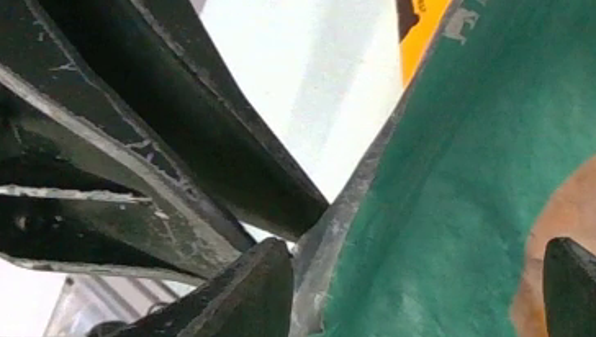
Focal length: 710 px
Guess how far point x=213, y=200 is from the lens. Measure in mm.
Approximately 169mm.
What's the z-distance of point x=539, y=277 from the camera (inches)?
It's about 7.5in away.
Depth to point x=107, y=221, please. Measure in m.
Close to 0.191m.
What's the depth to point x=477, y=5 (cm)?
Its depth is about 16.4cm.
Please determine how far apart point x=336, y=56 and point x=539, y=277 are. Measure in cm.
About 53.4cm, straight-line.
